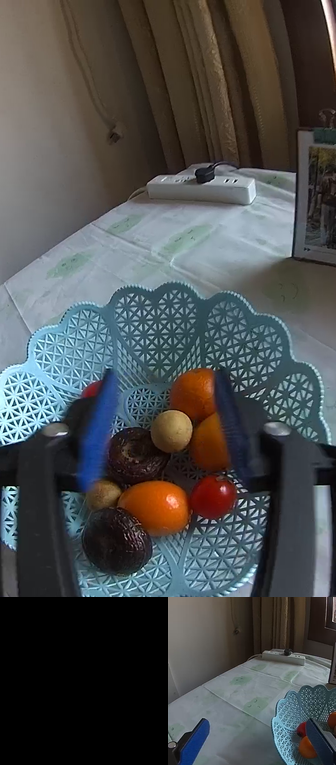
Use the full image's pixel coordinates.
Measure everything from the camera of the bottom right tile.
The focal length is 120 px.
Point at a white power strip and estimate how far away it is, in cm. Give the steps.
Pixel: (283, 655)
Endpoints: (262, 653), (305, 660)
Size in the image = √((305 - 262)² + (660 - 653)²) = 44 px
Real size ≈ 18.4 cm
Depth = focal length × real size / size in the image = 120 × 18.4 / 44 = 50.2 cm
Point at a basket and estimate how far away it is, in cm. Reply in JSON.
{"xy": [289, 712], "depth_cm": 20.6}
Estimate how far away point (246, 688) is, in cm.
32.2
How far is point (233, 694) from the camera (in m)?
0.30
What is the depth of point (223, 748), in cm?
17.3
